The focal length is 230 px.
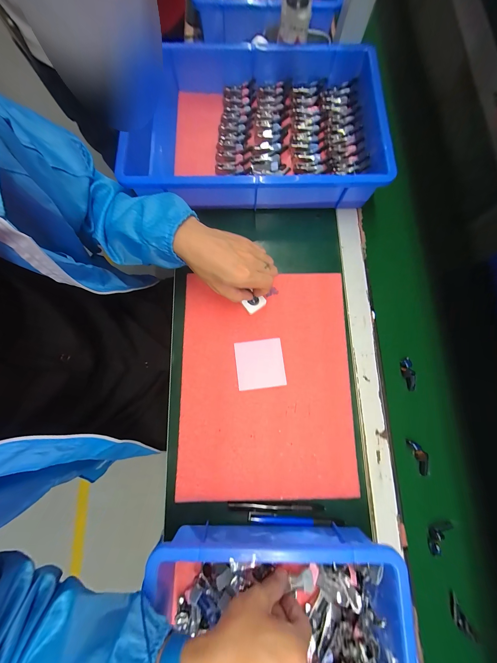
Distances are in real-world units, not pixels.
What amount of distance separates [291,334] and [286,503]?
0.812ft

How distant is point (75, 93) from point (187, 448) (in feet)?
2.219

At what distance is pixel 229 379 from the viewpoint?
36.3cm

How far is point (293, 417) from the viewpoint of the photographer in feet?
1.145

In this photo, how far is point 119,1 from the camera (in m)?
0.305

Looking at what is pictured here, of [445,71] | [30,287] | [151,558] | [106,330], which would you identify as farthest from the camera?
[445,71]

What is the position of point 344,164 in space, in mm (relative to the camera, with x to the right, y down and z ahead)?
(169, -294, 403)

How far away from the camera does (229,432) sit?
1.135 feet

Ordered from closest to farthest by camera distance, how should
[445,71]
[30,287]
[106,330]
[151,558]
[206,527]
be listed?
1. [30,287]
2. [151,558]
3. [206,527]
4. [106,330]
5. [445,71]

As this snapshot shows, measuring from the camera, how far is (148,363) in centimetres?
45.1

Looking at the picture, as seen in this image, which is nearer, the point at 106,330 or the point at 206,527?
the point at 206,527

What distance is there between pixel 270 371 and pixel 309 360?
6.7cm

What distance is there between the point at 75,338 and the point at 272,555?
352 millimetres

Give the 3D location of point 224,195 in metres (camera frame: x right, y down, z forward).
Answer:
(-0.040, -0.224, 0.375)

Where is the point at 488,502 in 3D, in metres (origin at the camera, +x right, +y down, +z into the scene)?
(0.486, 0.346, 0.462)

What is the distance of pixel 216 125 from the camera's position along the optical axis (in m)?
0.429

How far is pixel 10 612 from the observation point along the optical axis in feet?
0.709

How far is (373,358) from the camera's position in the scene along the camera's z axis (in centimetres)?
37.2

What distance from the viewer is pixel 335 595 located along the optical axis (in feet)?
0.934

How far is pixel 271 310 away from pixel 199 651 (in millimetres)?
371

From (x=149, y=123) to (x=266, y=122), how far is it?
20.8 centimetres

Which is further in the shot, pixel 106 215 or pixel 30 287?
pixel 106 215

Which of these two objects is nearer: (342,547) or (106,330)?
(342,547)
